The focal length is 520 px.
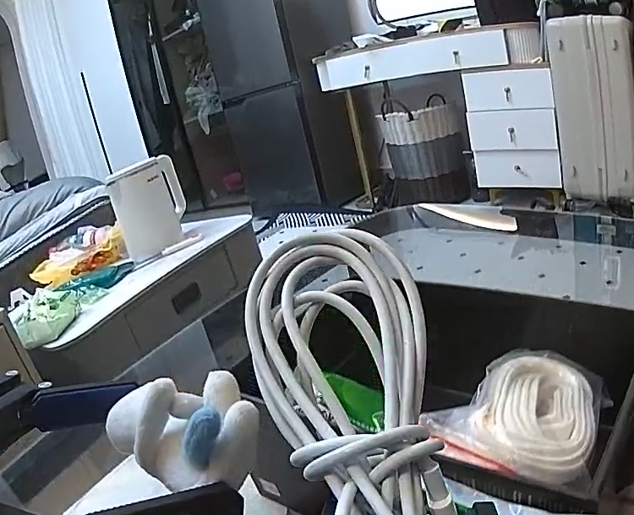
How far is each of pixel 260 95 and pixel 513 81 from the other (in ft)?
3.82

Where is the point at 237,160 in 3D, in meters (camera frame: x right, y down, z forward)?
(-0.437, -0.534, 2.770)

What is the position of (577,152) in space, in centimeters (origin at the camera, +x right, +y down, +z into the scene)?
(90.6, -42.5, 169.1)

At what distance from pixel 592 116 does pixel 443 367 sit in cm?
168.3

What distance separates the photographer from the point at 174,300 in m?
1.06

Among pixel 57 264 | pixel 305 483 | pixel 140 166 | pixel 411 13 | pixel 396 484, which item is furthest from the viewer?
pixel 411 13

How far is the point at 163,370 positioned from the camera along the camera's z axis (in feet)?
1.43

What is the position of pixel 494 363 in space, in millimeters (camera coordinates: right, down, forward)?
(85, 49, 235)

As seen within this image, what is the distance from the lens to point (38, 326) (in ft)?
2.89

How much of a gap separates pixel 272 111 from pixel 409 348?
240.3cm

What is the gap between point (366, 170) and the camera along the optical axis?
248.1 centimetres

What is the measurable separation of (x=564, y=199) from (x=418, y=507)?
1971 mm

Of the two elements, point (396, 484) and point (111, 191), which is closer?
point (396, 484)

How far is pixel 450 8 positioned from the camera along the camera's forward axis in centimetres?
210.6

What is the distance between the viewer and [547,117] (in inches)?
67.92

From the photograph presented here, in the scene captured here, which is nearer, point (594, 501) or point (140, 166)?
point (594, 501)

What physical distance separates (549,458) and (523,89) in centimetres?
184.7

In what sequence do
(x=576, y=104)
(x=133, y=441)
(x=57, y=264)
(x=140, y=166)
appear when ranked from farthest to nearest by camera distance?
(x=576, y=104), (x=57, y=264), (x=140, y=166), (x=133, y=441)

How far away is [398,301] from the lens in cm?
12.3

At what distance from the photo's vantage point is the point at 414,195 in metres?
2.19

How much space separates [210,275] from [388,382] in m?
1.06

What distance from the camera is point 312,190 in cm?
245.9
